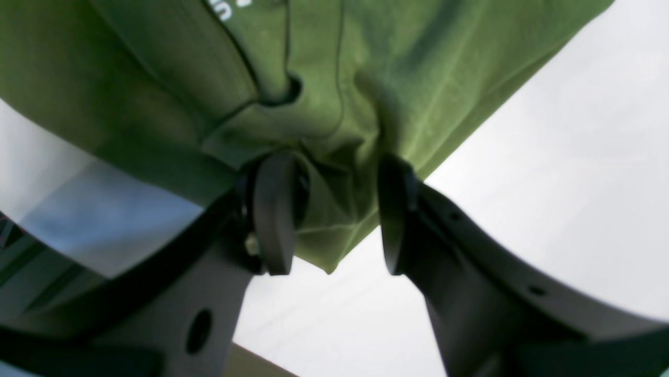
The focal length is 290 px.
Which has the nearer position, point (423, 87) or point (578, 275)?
point (423, 87)

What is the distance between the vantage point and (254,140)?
0.124m

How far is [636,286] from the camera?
0.768 feet

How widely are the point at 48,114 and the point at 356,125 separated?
0.414 feet

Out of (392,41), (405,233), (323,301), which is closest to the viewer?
(405,233)

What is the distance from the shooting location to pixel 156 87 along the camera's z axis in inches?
4.54

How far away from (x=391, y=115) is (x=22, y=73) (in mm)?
146

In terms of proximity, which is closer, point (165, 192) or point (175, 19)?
point (175, 19)

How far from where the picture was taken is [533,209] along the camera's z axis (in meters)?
0.192

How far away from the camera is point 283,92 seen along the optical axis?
0.119 metres

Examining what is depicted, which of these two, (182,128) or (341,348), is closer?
(182,128)

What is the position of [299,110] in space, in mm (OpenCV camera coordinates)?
(-15, -32, 119)

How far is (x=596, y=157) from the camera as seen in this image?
0.181m

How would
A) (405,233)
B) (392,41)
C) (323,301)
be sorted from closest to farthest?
(405,233) < (392,41) < (323,301)

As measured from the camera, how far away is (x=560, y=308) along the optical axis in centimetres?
4.8

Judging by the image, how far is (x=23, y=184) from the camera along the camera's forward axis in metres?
0.149

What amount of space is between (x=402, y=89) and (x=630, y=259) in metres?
0.247

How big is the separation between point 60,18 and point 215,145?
0.067 meters

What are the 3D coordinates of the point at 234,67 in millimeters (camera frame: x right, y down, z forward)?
(-39, -47, 111)

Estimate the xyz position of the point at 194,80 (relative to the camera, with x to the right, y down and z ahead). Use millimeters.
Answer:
(-55, -42, 112)

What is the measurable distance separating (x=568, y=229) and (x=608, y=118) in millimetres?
78

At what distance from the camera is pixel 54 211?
0.154 meters

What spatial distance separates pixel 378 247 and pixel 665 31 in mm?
203
